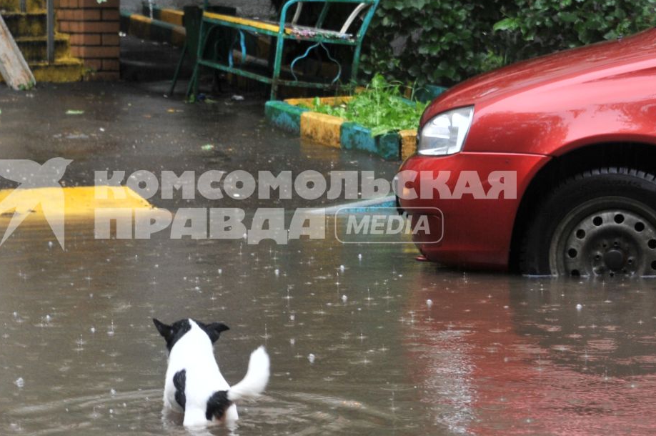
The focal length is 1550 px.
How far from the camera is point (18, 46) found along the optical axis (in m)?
15.5

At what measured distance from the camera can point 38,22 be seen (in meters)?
15.9

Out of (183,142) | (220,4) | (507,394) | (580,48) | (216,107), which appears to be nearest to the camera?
(507,394)

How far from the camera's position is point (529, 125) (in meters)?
6.89

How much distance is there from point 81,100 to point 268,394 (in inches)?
361

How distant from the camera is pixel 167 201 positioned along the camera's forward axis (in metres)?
9.38

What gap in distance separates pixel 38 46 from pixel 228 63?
2.27 meters

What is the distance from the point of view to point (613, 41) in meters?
7.67

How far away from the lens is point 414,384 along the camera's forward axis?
5.40 m

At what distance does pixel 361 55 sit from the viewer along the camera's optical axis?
13401 mm

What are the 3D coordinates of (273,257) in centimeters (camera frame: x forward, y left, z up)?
(782, 28, -20)

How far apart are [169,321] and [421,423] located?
181 centimetres

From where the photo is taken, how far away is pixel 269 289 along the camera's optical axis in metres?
7.05

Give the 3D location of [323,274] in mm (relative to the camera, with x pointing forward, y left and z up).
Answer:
(7415, 23, -271)

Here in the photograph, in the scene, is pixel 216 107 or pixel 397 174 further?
pixel 216 107

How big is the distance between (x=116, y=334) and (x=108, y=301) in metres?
0.66

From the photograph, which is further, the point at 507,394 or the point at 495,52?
the point at 495,52

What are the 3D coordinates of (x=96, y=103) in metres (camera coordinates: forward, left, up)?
(13.79, 2.07, 1.02)

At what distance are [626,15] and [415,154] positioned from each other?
19.8ft

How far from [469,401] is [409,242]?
3.19 metres

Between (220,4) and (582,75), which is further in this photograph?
(220,4)

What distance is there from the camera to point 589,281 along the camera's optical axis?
7007mm

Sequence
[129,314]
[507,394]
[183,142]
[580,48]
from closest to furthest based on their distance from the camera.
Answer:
1. [507,394]
2. [129,314]
3. [580,48]
4. [183,142]
